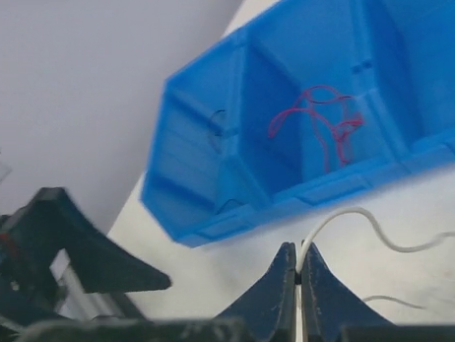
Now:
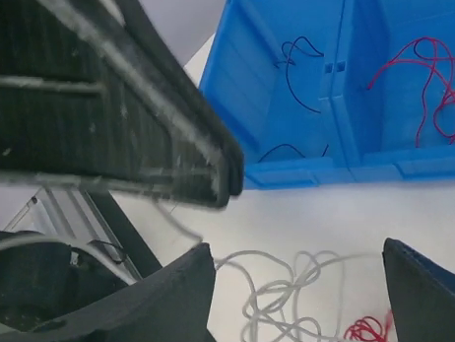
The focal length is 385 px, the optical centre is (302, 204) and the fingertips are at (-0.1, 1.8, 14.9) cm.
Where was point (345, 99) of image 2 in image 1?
[241, 155]
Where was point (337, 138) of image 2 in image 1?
[247, 187]
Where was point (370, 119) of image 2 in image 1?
[280, 163]
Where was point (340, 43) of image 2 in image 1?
[234, 112]
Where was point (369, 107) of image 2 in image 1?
[278, 154]
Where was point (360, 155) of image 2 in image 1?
[270, 196]
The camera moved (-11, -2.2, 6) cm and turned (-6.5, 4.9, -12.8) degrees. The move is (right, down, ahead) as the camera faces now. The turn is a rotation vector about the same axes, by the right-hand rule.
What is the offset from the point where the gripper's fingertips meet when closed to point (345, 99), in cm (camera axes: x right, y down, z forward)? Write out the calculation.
Match in image 1: (241, 155)
Lens distortion: small
Without the rotation = (241, 155) rotated by (6.5, -4.9, 12.8) degrees = (223, 92)
Shift in x = 223 - 345 = -122 px
Pixels from centre = 223 - 302 = -79 px
Depth = (focal length * move right - pixels from centre * move ahead) / shift = (385 * (-11) - (-79) * 6) / (-122) = (-4235 - (-474)) / (-122) = -3761 / (-122) = 30.8 cm
Right of the camera = (x - centre x) * depth / focal length = (345 - 302) * 30.8 / 385 = 3.4 cm
Down from the camera = (y - centre y) * depth / focal length = (99 - 204) * 30.8 / 385 = -8.4 cm
Offset = (right, down, depth) - fingertips = (3.4, -8.4, 30.8) - (-0.1, 1.8, 14.9) = (3.5, -10.2, 15.9) cm
Between the fingers? no
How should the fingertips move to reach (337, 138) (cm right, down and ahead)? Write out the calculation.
Match in image 1: (247, 187)
Lens distortion: small
Without the rotation = (247, 187) rotated by (6.5, -4.9, 12.8) degrees = (222, 127)
Shift in x = 222 - 337 = -115 px
Pixels from centre = 222 - 302 = -80 px
Depth = (focal length * move right - pixels from centre * move ahead) / shift = (385 * (-11) - (-80) * 6) / (-115) = (-4235 - (-480)) / (-115) = -3755 / (-115) = 32.7 cm
Right of the camera = (x - centre x) * depth / focal length = (337 - 302) * 32.7 / 385 = 3.0 cm
Down from the camera = (y - centre y) * depth / focal length = (138 - 204) * 32.7 / 385 = -5.6 cm
Offset = (right, down, depth) - fingertips = (3.0, -5.6, 32.7) - (-0.1, 1.8, 14.9) = (3.1, -7.4, 17.8) cm
Between the fingers? no
